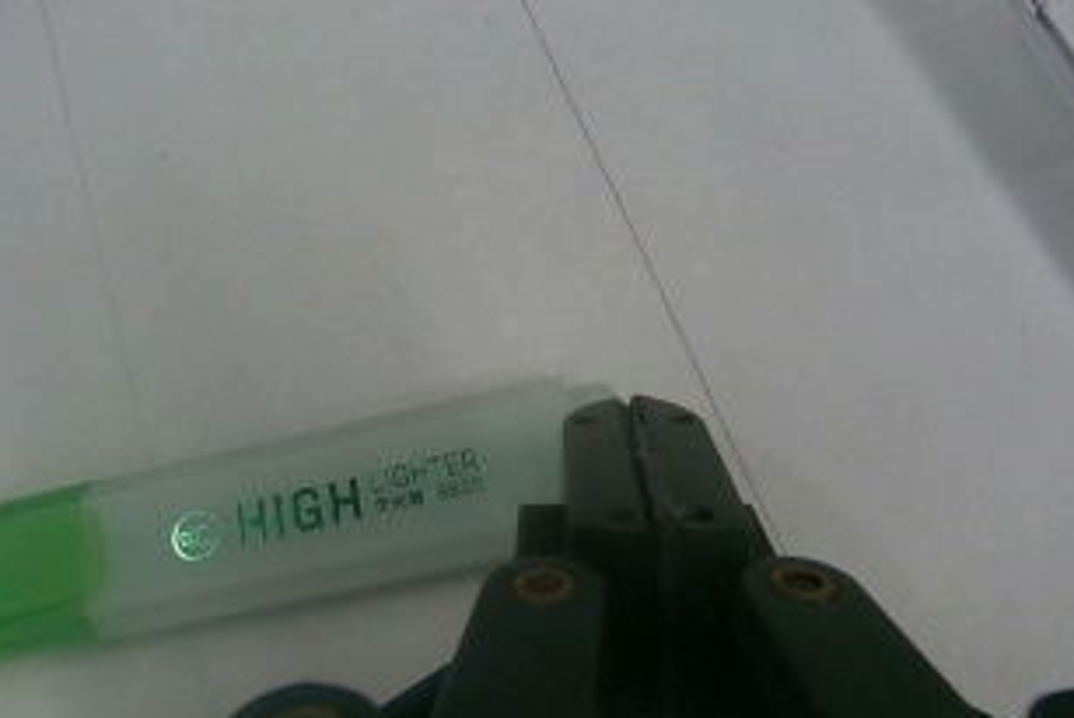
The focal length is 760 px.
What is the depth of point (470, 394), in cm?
12.9
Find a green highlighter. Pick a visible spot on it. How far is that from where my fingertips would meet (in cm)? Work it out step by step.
Where the fingertips would meet: pixel (618, 478), depth ≈ 11.2 cm
Green highlighter: pixel (372, 502), depth ≈ 11.4 cm
Ahead = object depth − fingertip depth = 11.4 − 11.2 = 0.2 cm
Right of the fingertips ≈ -3.7 cm
Down from the fingertips ≈ 0.4 cm
Straight-line distance = √(ahead² + right² + down²) = √(0.2² + (-3.7)² + 0.4²) = 3.7 cm
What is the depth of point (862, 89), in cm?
14.2
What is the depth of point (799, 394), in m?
0.127
